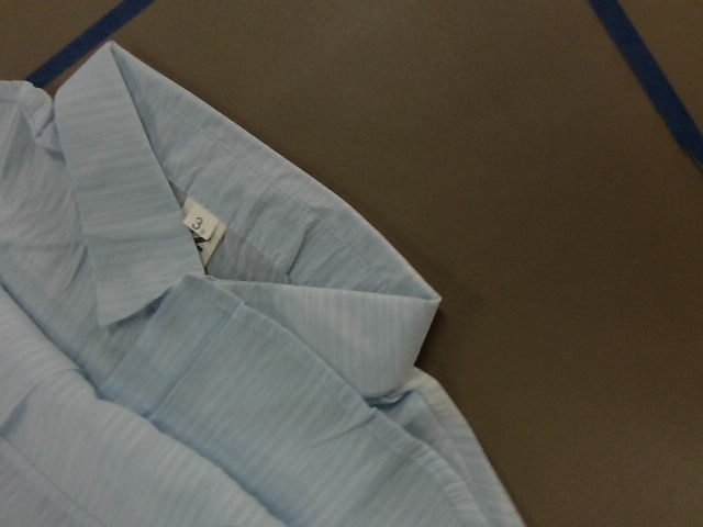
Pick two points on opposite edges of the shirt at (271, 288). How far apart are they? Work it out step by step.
True span ≈ 14.2 cm
Edge pixels: (164, 443), (336, 195)
Span in the image = √((336 − 164)² + (443 − 195)²) = 302 px
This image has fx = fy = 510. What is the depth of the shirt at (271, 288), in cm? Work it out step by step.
Distance = focal length × true span ÷ span in the image = 510 × 14.2 ÷ 302 = 24.0 cm
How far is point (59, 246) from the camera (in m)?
0.255
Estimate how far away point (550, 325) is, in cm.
21.9
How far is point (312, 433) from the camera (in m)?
0.228
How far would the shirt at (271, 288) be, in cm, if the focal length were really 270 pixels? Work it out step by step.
Distance = focal length × true span ÷ span in the image = 270 × 14.2 ÷ 302 = 12.7 cm
